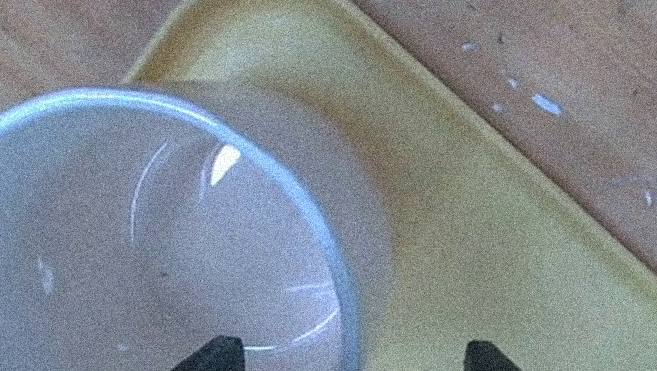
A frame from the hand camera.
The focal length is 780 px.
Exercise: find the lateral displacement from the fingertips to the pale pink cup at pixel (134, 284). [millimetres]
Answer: 65 mm to the left
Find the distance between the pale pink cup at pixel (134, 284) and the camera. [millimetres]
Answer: 220 mm
